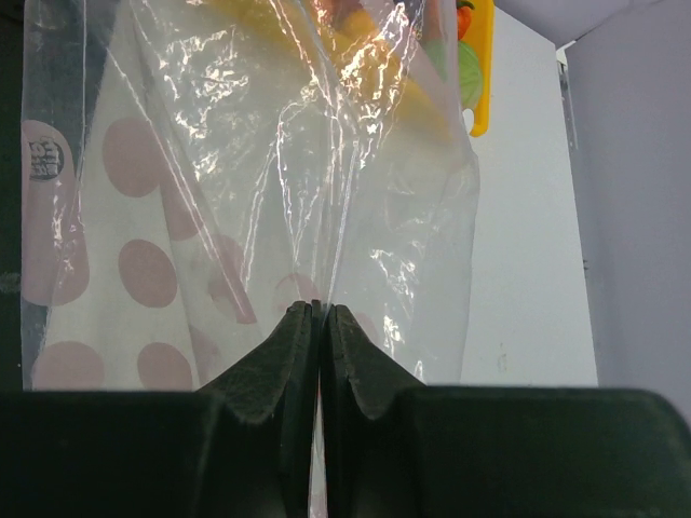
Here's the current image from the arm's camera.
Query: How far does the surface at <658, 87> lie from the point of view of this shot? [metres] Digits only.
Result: 0.744
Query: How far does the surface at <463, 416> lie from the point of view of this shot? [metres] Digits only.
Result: 0.033
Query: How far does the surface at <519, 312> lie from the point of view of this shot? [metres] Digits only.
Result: 0.630
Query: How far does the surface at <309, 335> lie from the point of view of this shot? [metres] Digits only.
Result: 0.118
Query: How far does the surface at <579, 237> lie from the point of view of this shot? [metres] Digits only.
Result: 0.758
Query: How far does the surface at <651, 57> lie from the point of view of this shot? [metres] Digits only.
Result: 0.763
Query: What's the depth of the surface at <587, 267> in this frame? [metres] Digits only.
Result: 0.768
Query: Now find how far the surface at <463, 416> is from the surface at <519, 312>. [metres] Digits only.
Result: 0.639
